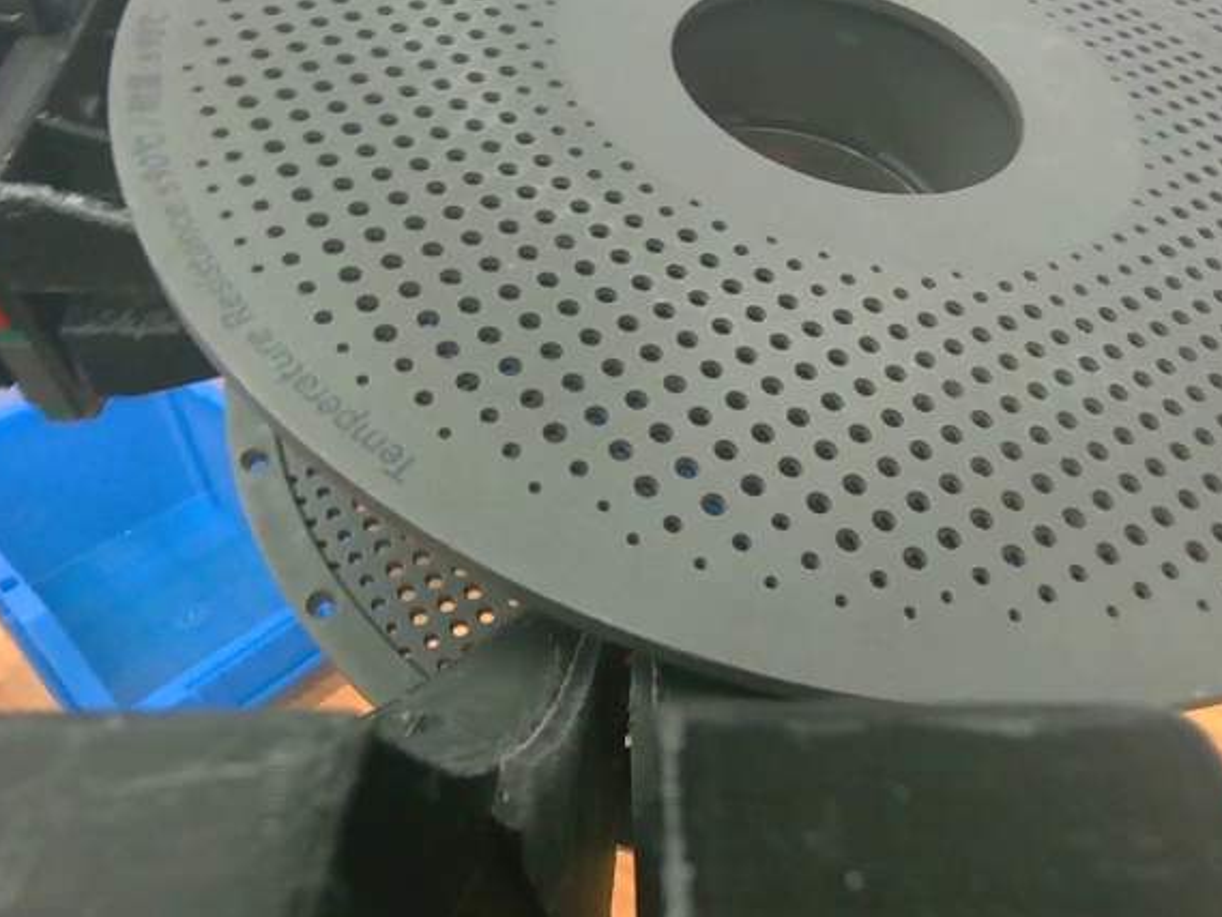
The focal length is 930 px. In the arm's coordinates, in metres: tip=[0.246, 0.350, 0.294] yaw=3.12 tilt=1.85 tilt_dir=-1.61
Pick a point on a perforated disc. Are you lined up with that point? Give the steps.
Perforated disc: at (873, 293)
Spot straight below the gripper: (634, 550)
Offset right in the picture ~ 0.033 m
Offset up in the picture ~ -0.016 m, after correcting for the viewing angle (in raw pixels, the point is above the landing spot)
Picture right, in the arm's axes = (cos(yaw), sin(yaw)) = (cos(3.12), sin(3.12)) = (-1.000, 0.022)
Picture up, in the arm's axes = (-sin(yaw), cos(yaw)) = (-0.022, -1.000)
Move = offset right * picture right + offset up * picture up = 0.033 * (-1.000, 0.022) + (-0.016) * (-0.022, -1.000) = (-0.033, 0.017) m
Goal = tip + move = (0.246, 0.350) + (-0.033, 0.017) = (0.213, 0.367) m
Distance to move = sqrt((-0.033)**2 + 0.017**2) = 0.037 m
Lined up (within 0.02 m)? 0.037 >= 0.02, so no
